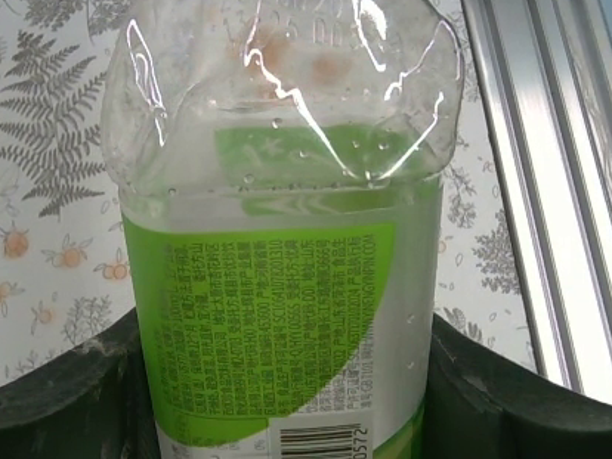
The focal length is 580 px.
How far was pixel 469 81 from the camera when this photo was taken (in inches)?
15.69

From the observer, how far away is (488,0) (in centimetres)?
41.4

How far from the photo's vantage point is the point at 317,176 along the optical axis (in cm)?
7.7

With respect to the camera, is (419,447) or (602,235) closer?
(419,447)

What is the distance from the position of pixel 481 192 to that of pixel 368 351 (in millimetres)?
310

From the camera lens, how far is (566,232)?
1.204 feet

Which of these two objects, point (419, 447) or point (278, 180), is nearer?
point (278, 180)

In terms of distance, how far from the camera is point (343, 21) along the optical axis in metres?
0.079

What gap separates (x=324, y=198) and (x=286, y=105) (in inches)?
0.52

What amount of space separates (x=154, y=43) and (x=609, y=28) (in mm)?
406

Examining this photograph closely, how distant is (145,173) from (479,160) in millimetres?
334

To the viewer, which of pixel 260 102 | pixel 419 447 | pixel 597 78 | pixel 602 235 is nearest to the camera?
pixel 260 102

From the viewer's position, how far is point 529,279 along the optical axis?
1.186 ft

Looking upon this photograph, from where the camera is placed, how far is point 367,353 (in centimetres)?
8.8

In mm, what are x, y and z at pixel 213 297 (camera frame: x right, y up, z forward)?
(-13, -10, 82)

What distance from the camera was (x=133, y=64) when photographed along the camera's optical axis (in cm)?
8.3

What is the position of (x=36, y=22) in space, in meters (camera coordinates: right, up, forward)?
(-0.212, 0.162, 0.443)

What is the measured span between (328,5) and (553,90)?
1.175ft

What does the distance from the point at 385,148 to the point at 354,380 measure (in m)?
0.036

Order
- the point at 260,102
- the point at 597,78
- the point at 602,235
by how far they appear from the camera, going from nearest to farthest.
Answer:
the point at 260,102
the point at 602,235
the point at 597,78

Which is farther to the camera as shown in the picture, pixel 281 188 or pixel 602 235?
pixel 602 235

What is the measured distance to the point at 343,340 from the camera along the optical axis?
0.086 m

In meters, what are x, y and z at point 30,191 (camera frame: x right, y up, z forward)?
(-0.197, 0.027, 0.406)
